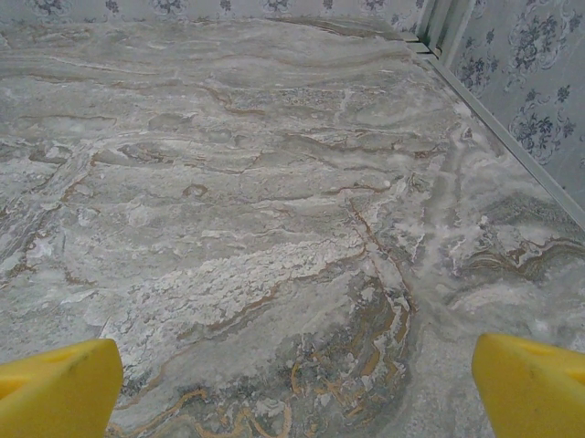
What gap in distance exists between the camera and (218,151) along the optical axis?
0.819 ft

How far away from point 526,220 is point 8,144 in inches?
13.59

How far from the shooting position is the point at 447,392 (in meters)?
0.155

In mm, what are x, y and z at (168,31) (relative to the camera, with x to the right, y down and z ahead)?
(-130, -194, 366)

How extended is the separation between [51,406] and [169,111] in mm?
244

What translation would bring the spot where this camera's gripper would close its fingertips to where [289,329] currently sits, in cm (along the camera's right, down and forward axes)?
(-0.3, 1.7, 7.6)

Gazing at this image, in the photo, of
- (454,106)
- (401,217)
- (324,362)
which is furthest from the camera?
(454,106)

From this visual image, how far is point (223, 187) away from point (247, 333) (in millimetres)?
98

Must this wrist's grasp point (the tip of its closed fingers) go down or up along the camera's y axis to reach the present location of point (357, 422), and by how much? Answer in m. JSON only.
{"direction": "down", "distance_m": 0.048}

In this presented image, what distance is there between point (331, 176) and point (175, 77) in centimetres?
17.4

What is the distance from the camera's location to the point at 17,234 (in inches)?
7.59

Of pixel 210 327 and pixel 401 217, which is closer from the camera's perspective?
pixel 210 327

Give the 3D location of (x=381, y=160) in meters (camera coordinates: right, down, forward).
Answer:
(0.062, -0.042, 0.255)

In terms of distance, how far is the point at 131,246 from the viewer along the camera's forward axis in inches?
7.63

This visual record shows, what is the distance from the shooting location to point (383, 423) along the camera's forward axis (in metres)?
0.146

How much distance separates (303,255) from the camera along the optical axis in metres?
0.197

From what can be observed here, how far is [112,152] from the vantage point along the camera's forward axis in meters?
0.242

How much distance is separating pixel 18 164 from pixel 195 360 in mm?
180

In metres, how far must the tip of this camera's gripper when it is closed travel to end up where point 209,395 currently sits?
0.076

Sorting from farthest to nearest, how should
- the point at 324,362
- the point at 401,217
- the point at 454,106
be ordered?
the point at 454,106 → the point at 401,217 → the point at 324,362

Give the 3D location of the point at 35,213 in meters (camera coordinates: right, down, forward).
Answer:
(-0.149, -0.003, 0.203)

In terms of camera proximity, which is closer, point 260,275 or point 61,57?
point 260,275

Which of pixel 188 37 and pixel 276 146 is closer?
pixel 276 146

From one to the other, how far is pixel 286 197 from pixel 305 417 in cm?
12.4

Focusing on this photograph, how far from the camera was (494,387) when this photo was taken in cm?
8.5

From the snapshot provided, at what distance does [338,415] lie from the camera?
0.481ft

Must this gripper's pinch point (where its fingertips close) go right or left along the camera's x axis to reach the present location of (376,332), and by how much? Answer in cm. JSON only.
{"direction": "right", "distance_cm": 3.8}
